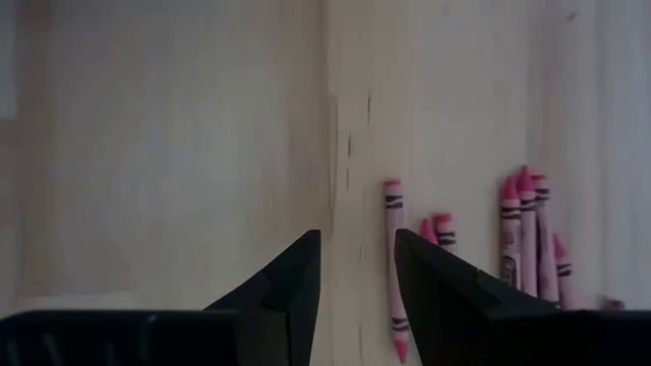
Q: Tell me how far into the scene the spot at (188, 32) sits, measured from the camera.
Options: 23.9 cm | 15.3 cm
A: 15.3 cm
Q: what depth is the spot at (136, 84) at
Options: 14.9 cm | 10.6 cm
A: 14.9 cm
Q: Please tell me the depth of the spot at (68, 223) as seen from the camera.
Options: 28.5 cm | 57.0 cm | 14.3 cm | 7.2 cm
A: 14.3 cm
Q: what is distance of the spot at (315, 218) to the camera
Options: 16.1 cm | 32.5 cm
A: 16.1 cm
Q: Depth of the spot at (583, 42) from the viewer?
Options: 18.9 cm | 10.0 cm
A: 18.9 cm
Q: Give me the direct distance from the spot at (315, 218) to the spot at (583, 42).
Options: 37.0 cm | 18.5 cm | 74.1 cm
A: 18.5 cm
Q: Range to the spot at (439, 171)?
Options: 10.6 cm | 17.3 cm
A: 17.3 cm
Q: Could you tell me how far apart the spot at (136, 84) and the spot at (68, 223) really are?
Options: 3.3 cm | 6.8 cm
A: 6.8 cm
